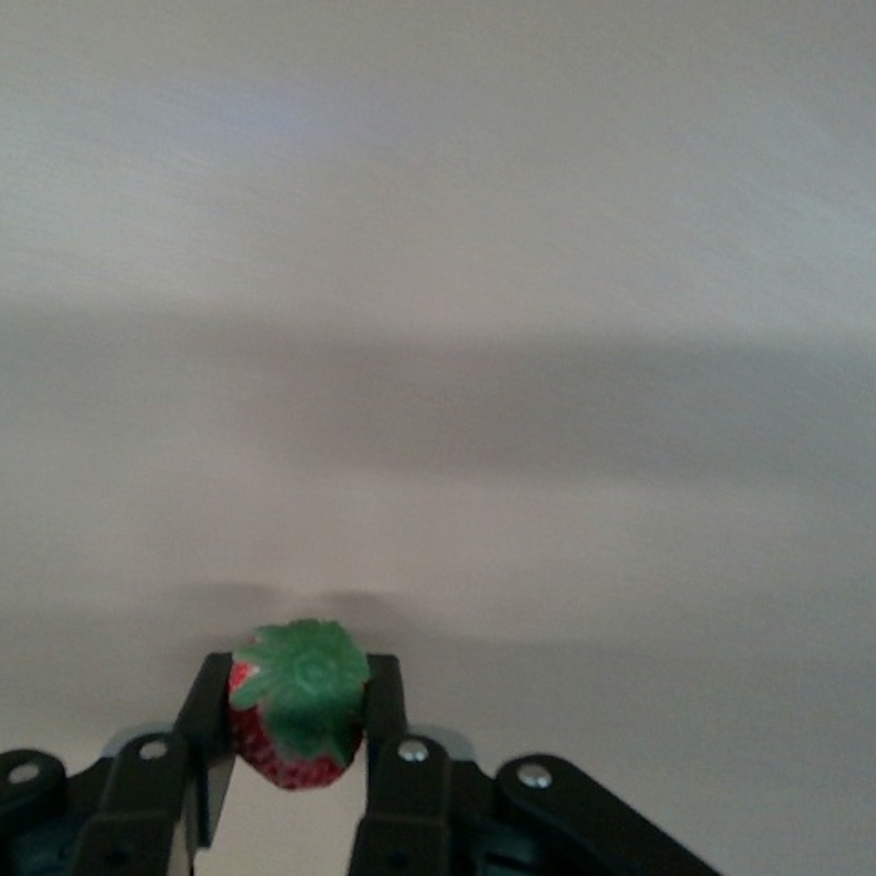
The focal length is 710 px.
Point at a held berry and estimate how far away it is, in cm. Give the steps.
Location: (296, 727)
Endpoints: (299, 621), (299, 789)
Size in the image = 789 - 621 = 168 px
Physical size ≈ 3.3 cm
Depth = focal length × physical size / size in the image = 710 × 3.3 / 168 = 13.9 cm
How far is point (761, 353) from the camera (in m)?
0.151
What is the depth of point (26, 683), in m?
0.174
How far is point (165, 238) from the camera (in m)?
0.149
